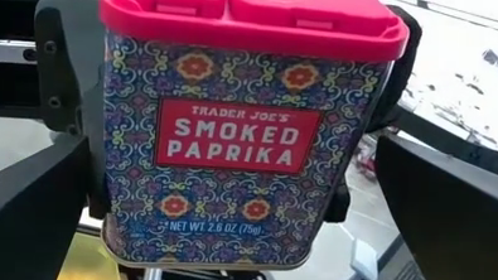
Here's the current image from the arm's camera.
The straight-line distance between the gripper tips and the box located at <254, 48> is 4 centimeters.
